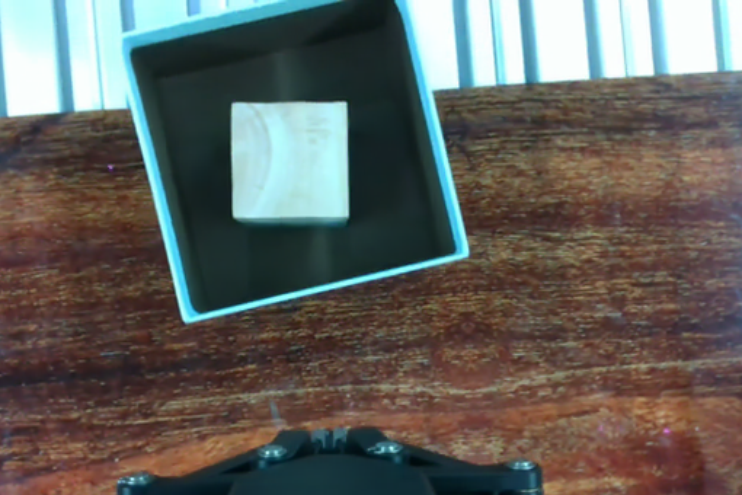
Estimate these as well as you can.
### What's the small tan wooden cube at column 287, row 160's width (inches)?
2.3 inches.

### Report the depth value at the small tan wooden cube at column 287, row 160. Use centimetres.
33.6 centimetres.

